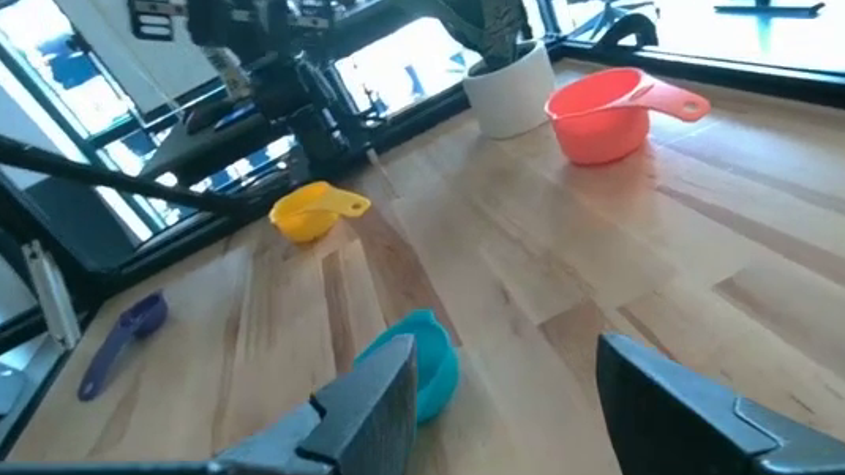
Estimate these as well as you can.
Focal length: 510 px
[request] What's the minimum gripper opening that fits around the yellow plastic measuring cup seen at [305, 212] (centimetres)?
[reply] roughly 8.8cm
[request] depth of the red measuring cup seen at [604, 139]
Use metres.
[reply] roughly 0.422m
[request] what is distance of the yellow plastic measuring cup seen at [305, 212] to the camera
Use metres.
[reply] roughly 0.540m
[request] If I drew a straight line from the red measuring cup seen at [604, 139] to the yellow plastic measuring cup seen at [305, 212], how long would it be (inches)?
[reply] roughly 12.2in
